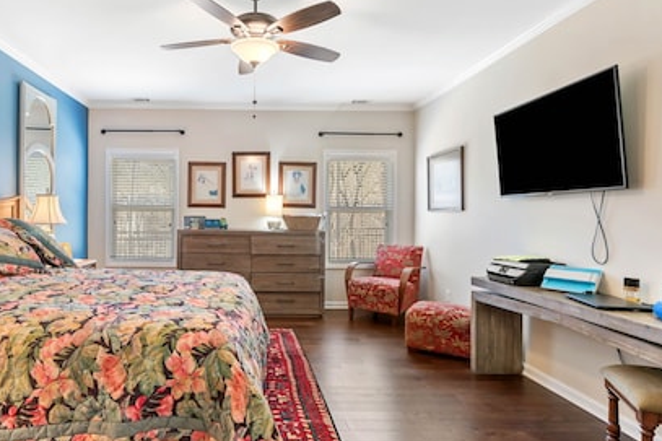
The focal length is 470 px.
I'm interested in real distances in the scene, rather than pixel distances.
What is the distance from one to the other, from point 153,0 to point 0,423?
98.0 inches

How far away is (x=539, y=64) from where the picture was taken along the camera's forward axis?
366 centimetres

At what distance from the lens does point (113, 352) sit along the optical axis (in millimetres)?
1771

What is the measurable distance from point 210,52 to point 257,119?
6.62ft

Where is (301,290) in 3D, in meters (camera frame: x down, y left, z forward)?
(0.79, 0.37, 5.46)

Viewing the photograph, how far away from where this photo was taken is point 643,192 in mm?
2829

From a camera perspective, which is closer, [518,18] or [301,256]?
[518,18]

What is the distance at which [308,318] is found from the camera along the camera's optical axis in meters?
5.45

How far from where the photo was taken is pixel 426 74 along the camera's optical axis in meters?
4.78

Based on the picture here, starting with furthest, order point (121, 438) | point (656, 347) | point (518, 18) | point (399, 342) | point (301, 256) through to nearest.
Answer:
point (301, 256), point (399, 342), point (518, 18), point (656, 347), point (121, 438)

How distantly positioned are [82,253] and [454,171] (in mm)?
4388

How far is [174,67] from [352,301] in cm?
313

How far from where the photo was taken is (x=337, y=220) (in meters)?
6.10

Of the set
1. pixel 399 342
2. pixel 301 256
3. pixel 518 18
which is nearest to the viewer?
pixel 518 18

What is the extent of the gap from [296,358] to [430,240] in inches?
98.9

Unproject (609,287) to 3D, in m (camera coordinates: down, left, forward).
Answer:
(0.38, -1.59, 3.09)

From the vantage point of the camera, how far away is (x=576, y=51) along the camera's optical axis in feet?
10.7

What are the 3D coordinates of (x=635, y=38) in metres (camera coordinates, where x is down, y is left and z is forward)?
(-1.01, -1.63, 2.84)

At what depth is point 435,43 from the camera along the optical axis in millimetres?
3920

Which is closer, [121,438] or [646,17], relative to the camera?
[121,438]

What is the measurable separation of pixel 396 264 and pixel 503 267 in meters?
2.20

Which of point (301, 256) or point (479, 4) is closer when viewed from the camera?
point (479, 4)

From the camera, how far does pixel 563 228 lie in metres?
3.46
